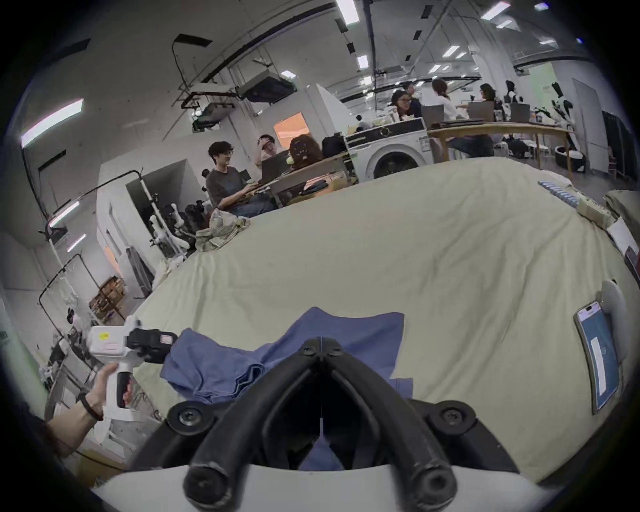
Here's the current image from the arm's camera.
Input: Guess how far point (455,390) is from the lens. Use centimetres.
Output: 12.6 cm
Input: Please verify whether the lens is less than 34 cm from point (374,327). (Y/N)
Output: Y
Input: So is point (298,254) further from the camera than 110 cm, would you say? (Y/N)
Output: N
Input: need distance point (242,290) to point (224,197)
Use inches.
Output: 63.6 in
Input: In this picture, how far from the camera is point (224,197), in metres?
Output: 1.703 m
